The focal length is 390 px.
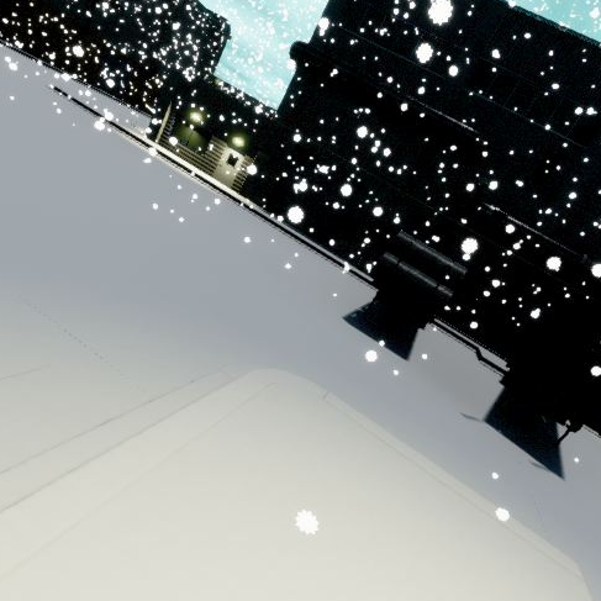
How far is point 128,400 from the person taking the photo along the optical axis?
14.3 feet

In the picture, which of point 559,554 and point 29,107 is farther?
point 29,107

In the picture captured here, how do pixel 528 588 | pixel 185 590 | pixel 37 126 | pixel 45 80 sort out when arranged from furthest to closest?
pixel 45 80 → pixel 37 126 → pixel 528 588 → pixel 185 590

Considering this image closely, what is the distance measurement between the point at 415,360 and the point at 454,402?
2.10 metres

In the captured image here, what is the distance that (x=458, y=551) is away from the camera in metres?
4.27

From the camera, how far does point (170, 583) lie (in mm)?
2544

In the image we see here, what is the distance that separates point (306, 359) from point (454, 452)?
3.38m

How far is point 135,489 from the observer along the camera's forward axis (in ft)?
10.0

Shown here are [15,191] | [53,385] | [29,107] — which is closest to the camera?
[53,385]

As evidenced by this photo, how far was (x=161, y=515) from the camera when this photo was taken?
9.76 feet

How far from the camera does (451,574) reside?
12.7ft

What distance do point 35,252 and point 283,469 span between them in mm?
5153

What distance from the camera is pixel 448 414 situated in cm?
916

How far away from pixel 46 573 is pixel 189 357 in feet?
11.7

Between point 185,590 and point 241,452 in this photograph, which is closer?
point 185,590

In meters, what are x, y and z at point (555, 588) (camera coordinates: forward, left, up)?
(4.53, -3.15, -3.55)

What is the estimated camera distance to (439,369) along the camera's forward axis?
497 inches

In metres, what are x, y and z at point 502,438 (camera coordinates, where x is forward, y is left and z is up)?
(9.54, -5.11, -3.50)

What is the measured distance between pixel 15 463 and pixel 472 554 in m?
4.69

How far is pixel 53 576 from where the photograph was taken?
229cm

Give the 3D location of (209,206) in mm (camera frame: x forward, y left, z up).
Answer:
(17912, 3988, 4072)

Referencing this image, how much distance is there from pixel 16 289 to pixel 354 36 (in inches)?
938

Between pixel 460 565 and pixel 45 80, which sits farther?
pixel 45 80
